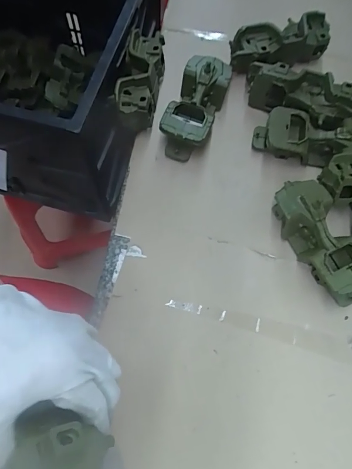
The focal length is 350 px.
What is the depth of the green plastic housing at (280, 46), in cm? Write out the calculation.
Opposite edges: (230, 54), (329, 32)
True span ≈ 18.1 cm
Apparent span = √((329 − 230)² + (54 − 32)²) = 101 px
Depth = focal length × true span / apparent span = 350 × 18.1 / 101 = 62.7 cm
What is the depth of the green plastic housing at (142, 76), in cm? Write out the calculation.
Opposite edges: (158, 31), (135, 132)
True span ≈ 17.5 cm
Apparent span = √((158 − 135)² + (132 − 31)²) = 104 px
Depth = focal length × true span / apparent span = 350 × 17.5 / 104 = 58.9 cm
